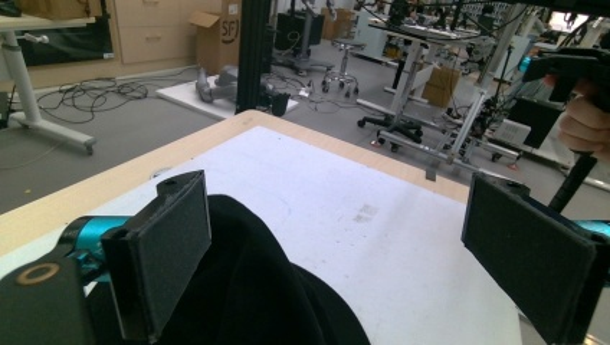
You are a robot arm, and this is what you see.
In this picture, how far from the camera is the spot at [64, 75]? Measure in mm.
Approx. 2248 mm.
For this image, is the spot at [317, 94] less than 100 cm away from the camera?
No.
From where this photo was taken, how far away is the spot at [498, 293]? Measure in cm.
Approx. 38.1 cm.
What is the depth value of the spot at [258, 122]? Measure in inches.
Approx. 29.2 in.
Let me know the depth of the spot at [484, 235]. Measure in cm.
Approx. 9.4 cm.
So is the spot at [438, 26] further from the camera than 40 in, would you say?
Yes.
